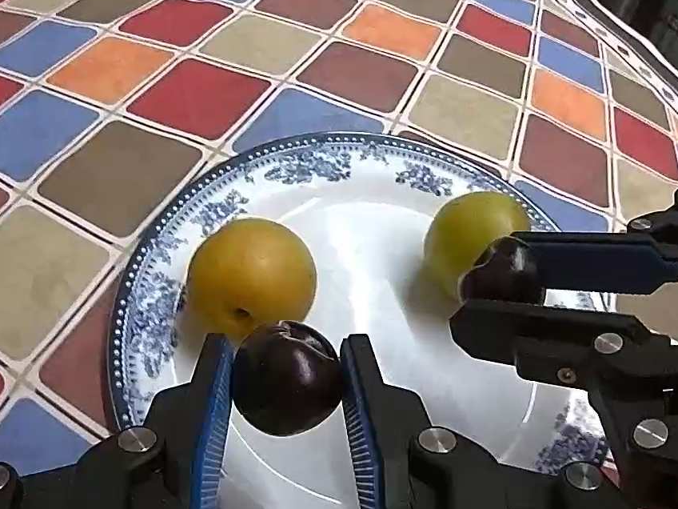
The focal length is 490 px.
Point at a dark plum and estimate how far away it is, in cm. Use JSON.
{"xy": [288, 377], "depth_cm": 10.5}
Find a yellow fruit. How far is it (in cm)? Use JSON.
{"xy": [251, 277], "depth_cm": 16.4}
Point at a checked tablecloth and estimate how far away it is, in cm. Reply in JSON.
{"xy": [165, 79], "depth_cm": 30.3}
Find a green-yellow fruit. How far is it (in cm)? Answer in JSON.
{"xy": [472, 233], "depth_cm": 18.5}
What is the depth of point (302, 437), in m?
0.170
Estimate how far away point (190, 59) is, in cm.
31.9
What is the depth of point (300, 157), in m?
0.247
